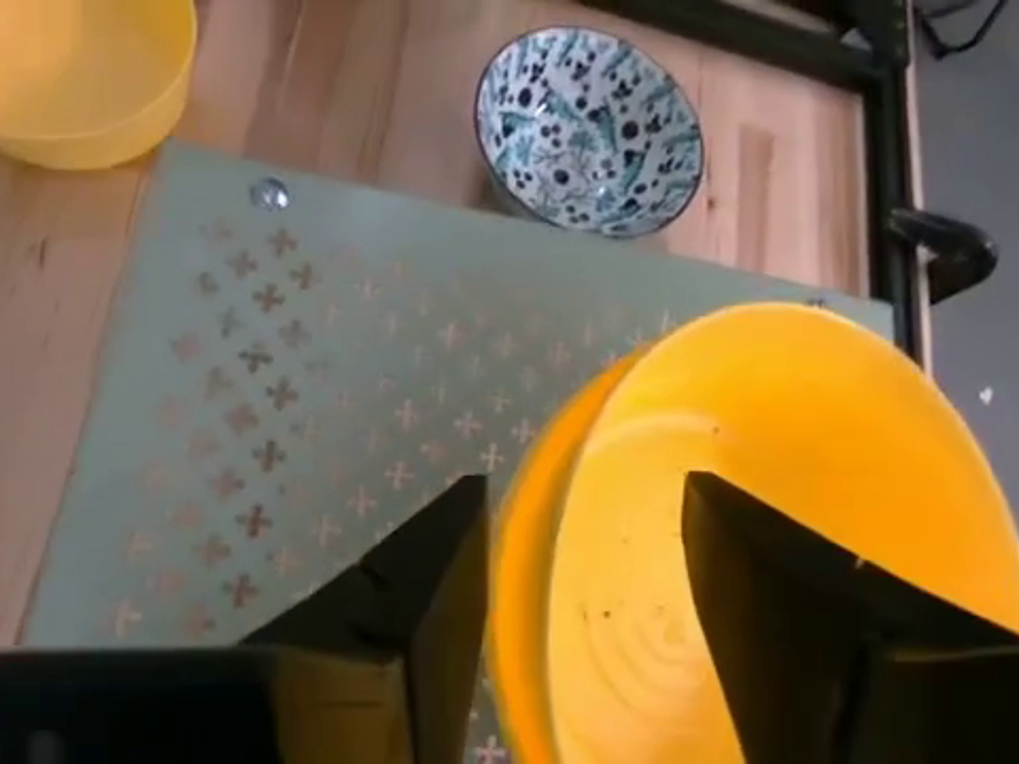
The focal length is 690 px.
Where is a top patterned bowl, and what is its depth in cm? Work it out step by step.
Location: (584, 113)
Opposite edges: (478, 132), (699, 132)
Apparent size = 699 - 478 = 221 px
Real size ≈ 11.6 cm
Distance from the camera = focal length × real size / apparent size = 690 × 11.6 / 221 = 36.2 cm
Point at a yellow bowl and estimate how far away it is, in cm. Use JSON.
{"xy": [56, 75], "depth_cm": 32.3}
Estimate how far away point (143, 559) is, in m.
0.154
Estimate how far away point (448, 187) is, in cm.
37.2
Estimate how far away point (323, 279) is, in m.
0.183
